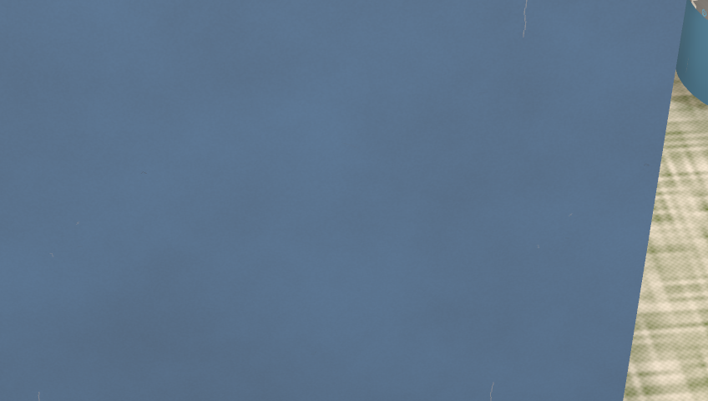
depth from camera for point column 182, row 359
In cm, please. That's 53.3 cm.
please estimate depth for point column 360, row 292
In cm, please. 51.9 cm.
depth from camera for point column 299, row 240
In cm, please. Approximately 50.5 cm.
